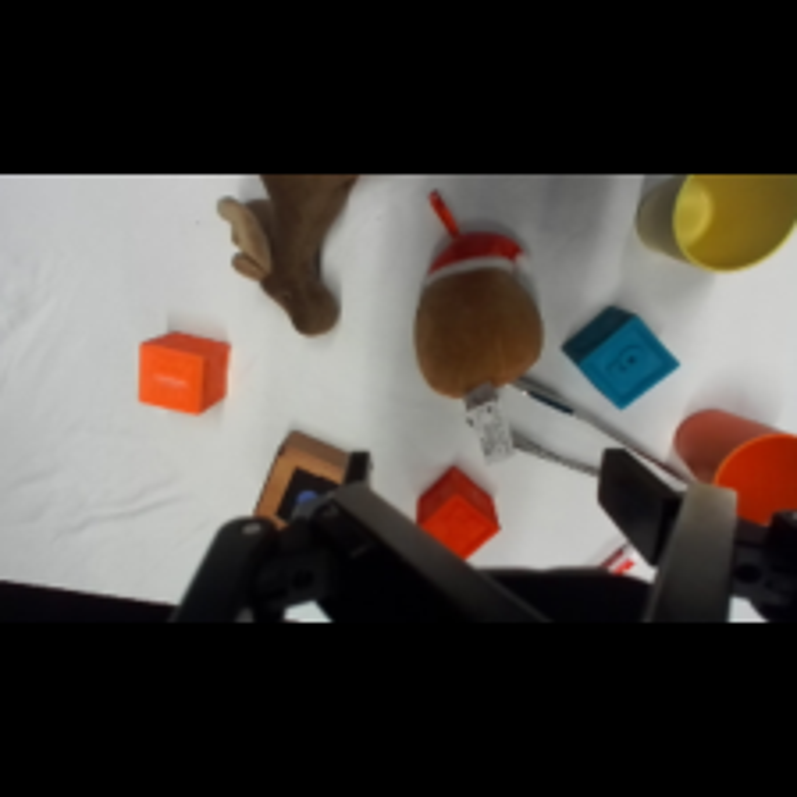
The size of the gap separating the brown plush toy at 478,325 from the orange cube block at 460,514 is 4 inches.
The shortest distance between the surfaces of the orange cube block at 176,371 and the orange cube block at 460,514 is 8 inches.
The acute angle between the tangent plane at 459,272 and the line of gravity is 50°.
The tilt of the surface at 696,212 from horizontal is 5°.
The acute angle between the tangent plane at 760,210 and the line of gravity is 7°.
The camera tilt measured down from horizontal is 72°.
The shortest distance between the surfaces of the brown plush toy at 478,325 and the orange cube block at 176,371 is 7 inches.
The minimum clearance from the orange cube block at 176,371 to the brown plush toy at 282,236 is 3 inches.
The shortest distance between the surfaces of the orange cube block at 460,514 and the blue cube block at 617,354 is 5 inches.
